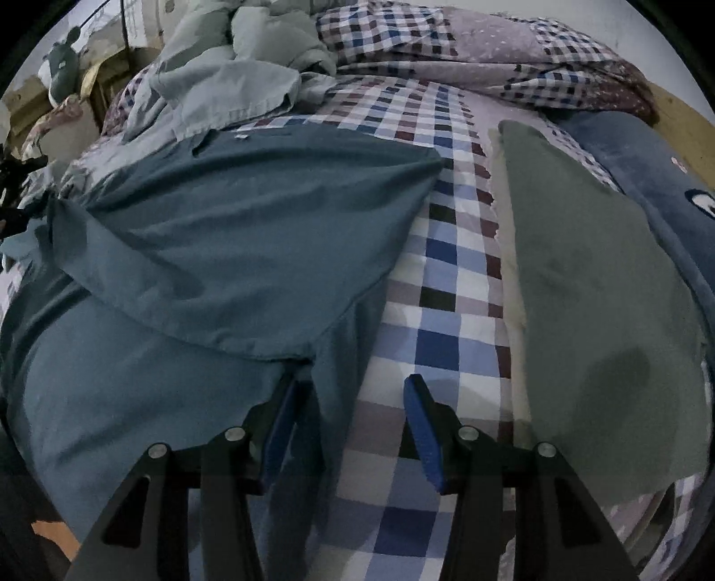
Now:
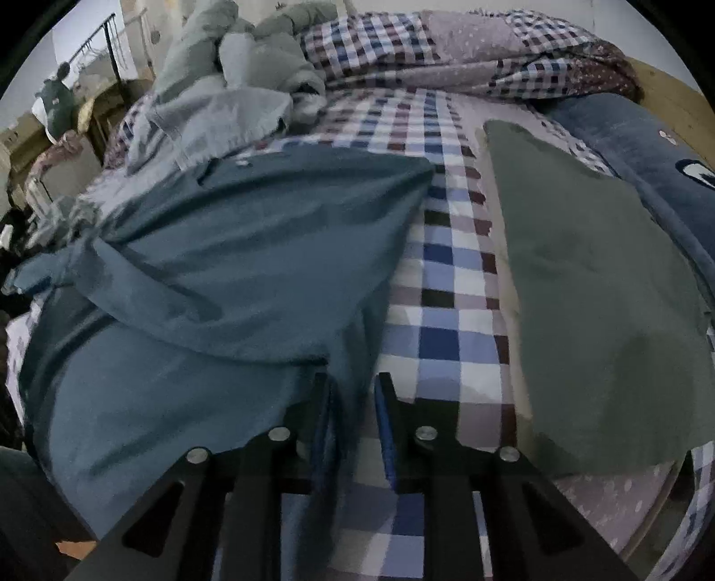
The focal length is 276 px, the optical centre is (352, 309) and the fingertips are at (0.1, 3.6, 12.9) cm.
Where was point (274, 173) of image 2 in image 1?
[273, 149]
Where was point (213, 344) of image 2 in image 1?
[190, 329]
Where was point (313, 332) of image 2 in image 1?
[300, 325]
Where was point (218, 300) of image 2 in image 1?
[199, 279]
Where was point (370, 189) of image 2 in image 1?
[374, 176]
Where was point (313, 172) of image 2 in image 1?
[315, 152]
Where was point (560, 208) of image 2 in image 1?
[573, 220]
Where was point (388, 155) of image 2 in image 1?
[396, 142]
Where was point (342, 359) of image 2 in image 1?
[330, 359]
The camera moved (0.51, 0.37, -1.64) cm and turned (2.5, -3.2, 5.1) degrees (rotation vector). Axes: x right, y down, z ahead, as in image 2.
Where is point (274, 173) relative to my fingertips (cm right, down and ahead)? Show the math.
In image 1: (273, 149)
Lens distortion: too large to triangulate
Depth ≈ 27.0 cm
Right of the camera ≈ -8.7 cm
Down from the camera ≈ -15.1 cm
From the fingertips = (right, down, depth) − fingertips = (-8.7, -15.1, 27.0) − (0.1, 3.6, 12.9) = (-8.8, -18.7, 14.1) cm
Would closing now pinch that exact spot? no
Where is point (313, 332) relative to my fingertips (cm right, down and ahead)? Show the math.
In image 1: (300, 325)
Lens distortion: small
Corrected for the turn = (300, 325) rotated by (-2.5, 3.2, -5.1) degrees = (318, 341)
Shift in y = 341 − 332 = 9 px, too small to triangulate
Depth ≈ 15.7 cm
Right of the camera = (x − centre x) × depth ÷ focal length = (313 − 352) × 15.7 ÷ 276 = -2.2 cm
Down from the camera = (y − centre y) × depth ÷ focal length = (332 − 309) × 15.7 ÷ 276 = 1.3 cm
From the fingertips = (right, down, depth) − fingertips = (-2.2, 1.3, 15.7) − (0.1, 3.6, 12.9) = (-2.3, -2.3, 2.8) cm
Would closing now pinch that exact spot? no
